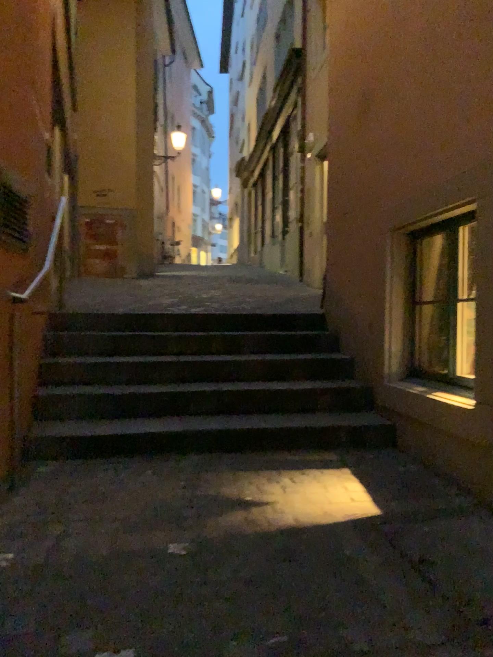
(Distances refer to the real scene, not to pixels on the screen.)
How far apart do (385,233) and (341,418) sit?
1177mm

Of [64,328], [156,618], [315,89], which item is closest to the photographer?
[156,618]

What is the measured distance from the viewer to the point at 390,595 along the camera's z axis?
1.67 meters

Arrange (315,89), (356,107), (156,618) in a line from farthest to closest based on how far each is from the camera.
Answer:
1. (315,89)
2. (356,107)
3. (156,618)

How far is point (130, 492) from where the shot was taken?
2.45 meters

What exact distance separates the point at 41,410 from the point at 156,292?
1.94 metres

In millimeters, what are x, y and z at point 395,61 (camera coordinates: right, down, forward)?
(862, -1493, 3145)

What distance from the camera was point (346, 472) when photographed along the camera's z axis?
9.07ft

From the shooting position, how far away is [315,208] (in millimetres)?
4715

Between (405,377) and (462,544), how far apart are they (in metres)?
1.32

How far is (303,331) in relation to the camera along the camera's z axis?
4.38 m

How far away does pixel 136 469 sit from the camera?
9.07 feet

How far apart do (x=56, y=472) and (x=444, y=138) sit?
8.15ft

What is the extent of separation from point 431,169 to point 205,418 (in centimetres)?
185

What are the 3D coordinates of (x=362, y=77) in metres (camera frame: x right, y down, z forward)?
(0.78, -1.63, 3.65)

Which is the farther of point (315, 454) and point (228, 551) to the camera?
point (315, 454)

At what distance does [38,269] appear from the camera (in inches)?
116

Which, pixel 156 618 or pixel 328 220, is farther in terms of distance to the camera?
pixel 328 220

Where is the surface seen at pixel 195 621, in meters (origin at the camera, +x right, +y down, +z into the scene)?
(-0.14, 0.83, 1.51)

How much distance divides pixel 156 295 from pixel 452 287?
2789 mm

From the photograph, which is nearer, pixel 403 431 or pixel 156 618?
pixel 156 618

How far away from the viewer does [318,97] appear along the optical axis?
4.62m

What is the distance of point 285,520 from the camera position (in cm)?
219
